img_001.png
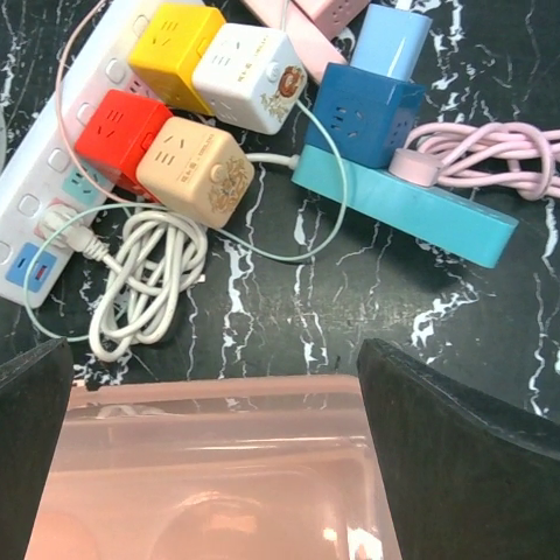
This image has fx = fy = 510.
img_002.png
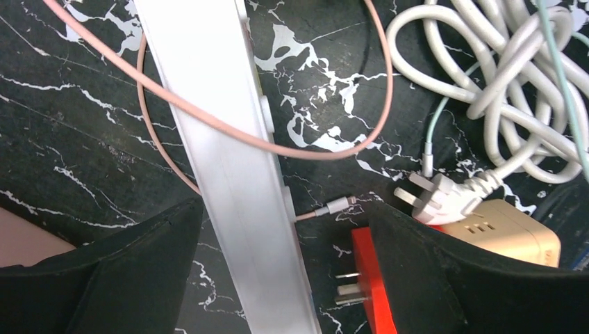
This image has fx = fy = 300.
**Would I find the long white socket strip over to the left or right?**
left

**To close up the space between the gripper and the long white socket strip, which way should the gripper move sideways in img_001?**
left

